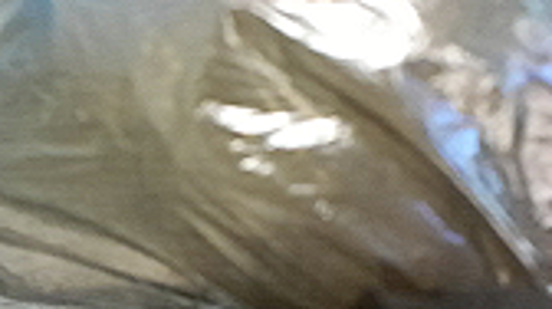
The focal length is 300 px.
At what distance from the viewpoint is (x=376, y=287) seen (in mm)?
222

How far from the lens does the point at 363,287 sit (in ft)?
0.732

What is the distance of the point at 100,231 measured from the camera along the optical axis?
22.1 cm
